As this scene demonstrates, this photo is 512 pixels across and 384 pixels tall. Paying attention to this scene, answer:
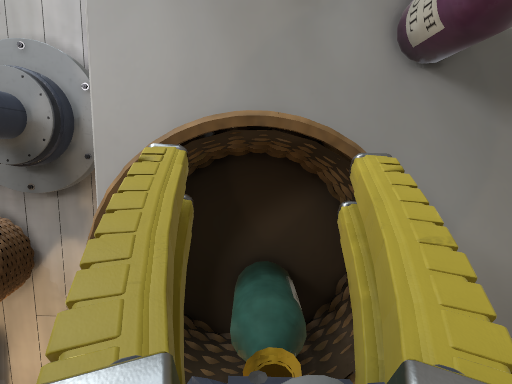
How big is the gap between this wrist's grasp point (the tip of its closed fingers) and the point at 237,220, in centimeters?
14.0

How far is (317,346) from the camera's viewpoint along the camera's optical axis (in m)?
0.27

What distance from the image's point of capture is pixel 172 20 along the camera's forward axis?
0.832 feet

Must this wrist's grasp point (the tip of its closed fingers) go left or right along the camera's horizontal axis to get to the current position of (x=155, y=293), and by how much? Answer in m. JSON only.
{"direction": "left", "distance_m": 0.031}

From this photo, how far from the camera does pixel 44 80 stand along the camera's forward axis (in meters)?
0.92

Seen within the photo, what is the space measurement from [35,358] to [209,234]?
143.7cm

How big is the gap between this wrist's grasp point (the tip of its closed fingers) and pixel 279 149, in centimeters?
10.5

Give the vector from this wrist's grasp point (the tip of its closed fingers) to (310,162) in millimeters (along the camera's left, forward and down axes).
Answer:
(-44, 109, -26)

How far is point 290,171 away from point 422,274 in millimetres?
203

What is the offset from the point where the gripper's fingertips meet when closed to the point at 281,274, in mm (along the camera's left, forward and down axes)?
(-17, 112, 79)

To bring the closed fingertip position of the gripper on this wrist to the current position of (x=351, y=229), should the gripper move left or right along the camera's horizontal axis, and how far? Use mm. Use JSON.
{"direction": "right", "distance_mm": 41}

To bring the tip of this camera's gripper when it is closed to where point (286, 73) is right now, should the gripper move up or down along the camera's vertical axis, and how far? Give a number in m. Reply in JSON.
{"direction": "up", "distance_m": 0.111}

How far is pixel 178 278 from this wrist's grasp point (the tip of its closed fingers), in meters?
0.06

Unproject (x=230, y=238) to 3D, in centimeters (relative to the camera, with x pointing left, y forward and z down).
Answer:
(2.6, 28.4, 4.8)

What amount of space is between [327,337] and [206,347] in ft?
0.40

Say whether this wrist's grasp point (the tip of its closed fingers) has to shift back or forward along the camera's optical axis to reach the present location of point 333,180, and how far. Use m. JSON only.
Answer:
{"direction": "forward", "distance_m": 0.108}

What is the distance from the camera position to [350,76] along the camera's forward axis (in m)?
0.26

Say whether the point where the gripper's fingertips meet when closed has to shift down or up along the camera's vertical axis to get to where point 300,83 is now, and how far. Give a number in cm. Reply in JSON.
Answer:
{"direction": "up", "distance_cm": 10.2}

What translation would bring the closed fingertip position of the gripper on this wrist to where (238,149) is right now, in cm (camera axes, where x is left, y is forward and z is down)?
(2.3, 10.8, -3.8)

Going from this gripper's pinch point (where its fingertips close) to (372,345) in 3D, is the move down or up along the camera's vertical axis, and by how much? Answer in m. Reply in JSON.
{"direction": "down", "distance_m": 0.052}
